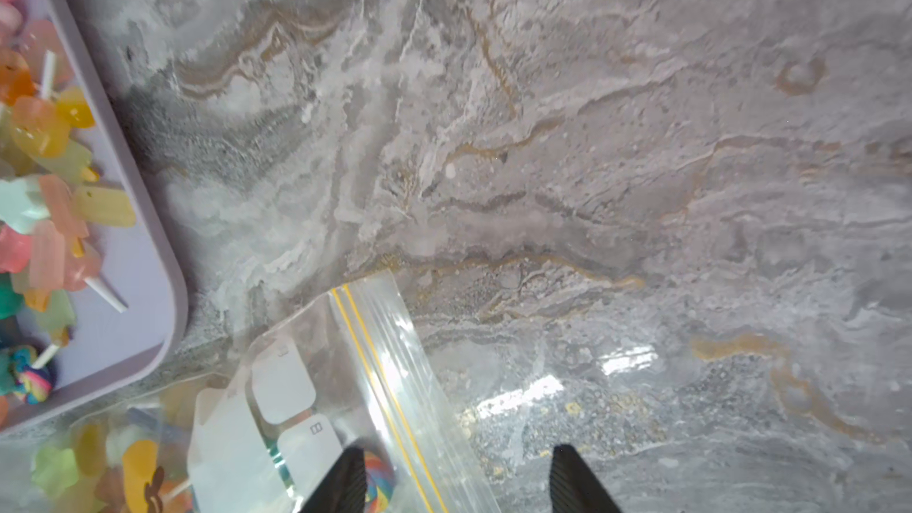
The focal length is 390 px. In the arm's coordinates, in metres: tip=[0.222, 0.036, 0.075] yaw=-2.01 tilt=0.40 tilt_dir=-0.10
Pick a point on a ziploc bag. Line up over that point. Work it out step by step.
Ziploc bag: at (208, 466)
Where the gripper would land: (477, 363)
Gap right in the picture: about -0.095 m
Gap up in the picture: about -0.028 m
Picture right, in the arm's axes = (cos(yaw), sin(yaw)) = (cos(-2.01), sin(-2.01)) = (-0.425, -0.905)
Picture up, in the arm's axes = (-sin(yaw), cos(yaw)) = (0.905, -0.425)
Move = gap right * picture right + gap up * picture up = -0.095 * (-0.425, -0.905) + (-0.028) * (0.905, -0.425) = (0.015, 0.098) m
New position = tip + move = (0.222, 0.036) + (0.015, 0.098) = (0.237, 0.134) m
Distance to move = sqrt(0.015^2 + 0.098^2) = 0.099 m
Lined up already (within 0.02 m)? 0.099 >= 0.02, so no
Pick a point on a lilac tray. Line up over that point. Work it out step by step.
Lilac tray: at (116, 349)
Where the gripper would land: (477, 363)
Gap right in the picture: about -0.169 m
Gap up in the picture: about -0.002 m
Picture right, in the arm's axes = (cos(yaw), sin(yaw)) = (cos(-2.01), sin(-2.01)) = (-0.425, -0.905)
Picture up, in the arm's axes = (-sin(yaw), cos(yaw)) = (0.905, -0.425)
Move = gap right * picture right + gap up * picture up = -0.169 * (-0.425, -0.905) + (-0.002) * (0.905, -0.425) = (0.070, 0.154) m
New position = tip + move = (0.222, 0.036) + (0.070, 0.154) = (0.292, 0.190) m
Distance to move = sqrt(0.070^2 + 0.154^2) = 0.169 m
Lined up already (within 0.02 m)? 0.169 >= 0.02, so no
